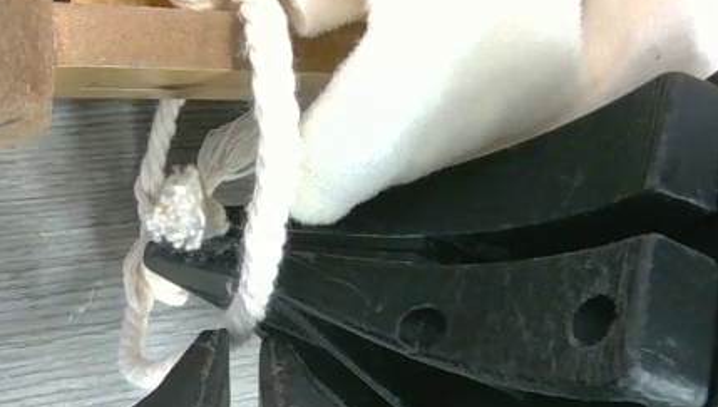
Q: What's the z-distance of the surface at 131,260 from the camera? In centimeters, please.
A: Close to 20 centimeters.
Q: How far away does the surface at 323,253 sit from the point where this was shot? In centimeters, please.
A: Roughly 15 centimeters.
Q: the depth at the surface at 655,262? In centimeters, please.
A: It's about 10 centimeters away.
Q: Say the depth of the surface at 462,12. In centimeters, please.
A: It's about 11 centimeters away.
